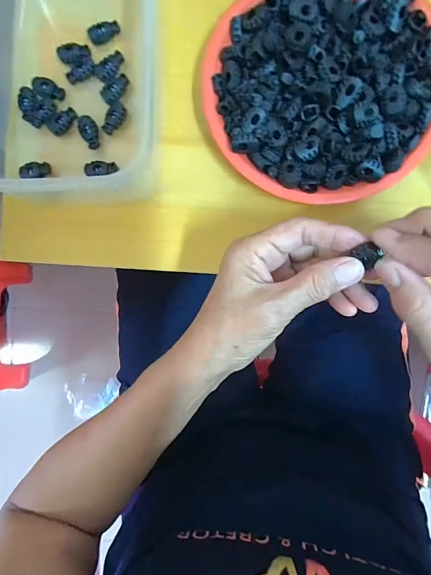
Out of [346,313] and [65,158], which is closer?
[346,313]

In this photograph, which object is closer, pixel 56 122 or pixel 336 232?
pixel 336 232

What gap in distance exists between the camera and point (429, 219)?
0.18 meters

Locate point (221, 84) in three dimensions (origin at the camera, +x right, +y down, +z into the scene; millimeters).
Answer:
(5, -168, 262)

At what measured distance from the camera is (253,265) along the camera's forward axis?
0.668ft

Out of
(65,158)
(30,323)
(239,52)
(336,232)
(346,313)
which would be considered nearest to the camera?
(336,232)

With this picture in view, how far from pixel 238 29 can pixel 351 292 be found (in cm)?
23.2

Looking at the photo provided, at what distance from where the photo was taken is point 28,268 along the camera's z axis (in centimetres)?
81.6

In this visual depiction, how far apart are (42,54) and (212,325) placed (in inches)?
11.96

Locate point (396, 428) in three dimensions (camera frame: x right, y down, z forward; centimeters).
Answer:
(22.2, 17.2, 38.8)

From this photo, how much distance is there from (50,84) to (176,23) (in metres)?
0.13

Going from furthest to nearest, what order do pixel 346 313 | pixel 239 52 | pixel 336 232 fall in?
pixel 239 52 → pixel 346 313 → pixel 336 232

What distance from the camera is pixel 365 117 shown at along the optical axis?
0.25 metres

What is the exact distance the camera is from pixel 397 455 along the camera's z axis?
0.37 m

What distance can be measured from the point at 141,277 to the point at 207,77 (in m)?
0.25

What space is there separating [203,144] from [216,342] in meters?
0.19

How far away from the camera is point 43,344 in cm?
89.8

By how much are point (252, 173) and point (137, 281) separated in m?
0.23

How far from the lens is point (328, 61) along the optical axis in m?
0.25

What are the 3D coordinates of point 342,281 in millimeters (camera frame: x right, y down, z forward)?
(79, -4, 198)

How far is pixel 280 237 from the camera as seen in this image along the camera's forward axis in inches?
7.99

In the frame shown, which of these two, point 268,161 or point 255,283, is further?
point 268,161

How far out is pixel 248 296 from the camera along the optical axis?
19.8cm
